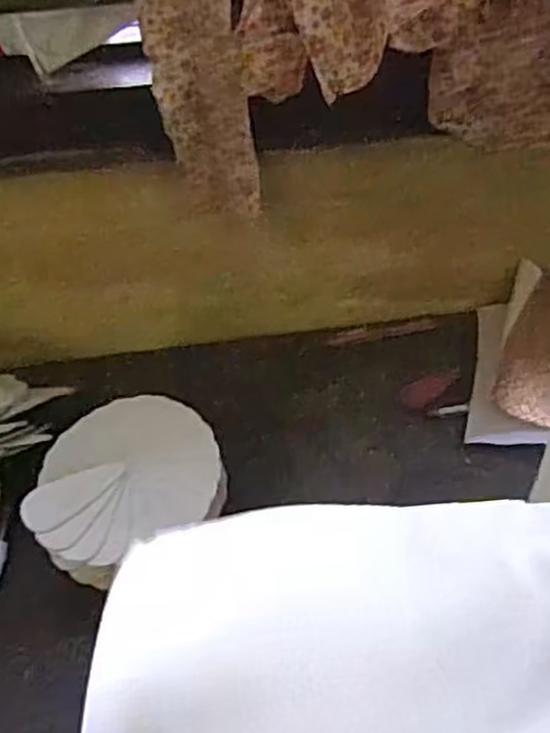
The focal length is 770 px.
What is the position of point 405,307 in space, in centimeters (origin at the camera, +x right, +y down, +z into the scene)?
(11.9, -5.4, 68.8)

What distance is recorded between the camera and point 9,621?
1.759ft

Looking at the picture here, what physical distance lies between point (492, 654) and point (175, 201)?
422 mm

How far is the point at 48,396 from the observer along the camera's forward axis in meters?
0.61

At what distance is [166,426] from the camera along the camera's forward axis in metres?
0.56

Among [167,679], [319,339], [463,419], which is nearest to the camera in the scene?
[167,679]

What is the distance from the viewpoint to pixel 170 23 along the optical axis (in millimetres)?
507

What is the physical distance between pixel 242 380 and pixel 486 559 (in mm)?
309

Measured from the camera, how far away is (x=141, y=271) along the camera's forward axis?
0.65m

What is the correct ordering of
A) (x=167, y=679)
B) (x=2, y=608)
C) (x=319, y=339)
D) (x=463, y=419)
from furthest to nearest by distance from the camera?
(x=319, y=339)
(x=463, y=419)
(x=2, y=608)
(x=167, y=679)

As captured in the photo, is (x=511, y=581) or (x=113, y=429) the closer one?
(x=511, y=581)

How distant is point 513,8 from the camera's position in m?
0.50

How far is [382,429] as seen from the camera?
61.3 centimetres

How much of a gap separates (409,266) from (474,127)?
0.14m

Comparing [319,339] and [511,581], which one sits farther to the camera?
[319,339]

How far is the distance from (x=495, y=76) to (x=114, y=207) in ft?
1.03

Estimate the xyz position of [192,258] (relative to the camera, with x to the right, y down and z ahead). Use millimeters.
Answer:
(-69, -91, 646)

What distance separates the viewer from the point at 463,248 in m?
0.66

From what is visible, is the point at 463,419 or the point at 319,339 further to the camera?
the point at 319,339

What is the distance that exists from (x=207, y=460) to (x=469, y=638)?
23.6 centimetres

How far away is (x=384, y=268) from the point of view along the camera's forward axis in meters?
0.67

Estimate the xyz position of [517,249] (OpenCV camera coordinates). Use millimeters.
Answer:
(214, -103, 657)

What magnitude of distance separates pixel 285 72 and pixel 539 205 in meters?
0.27
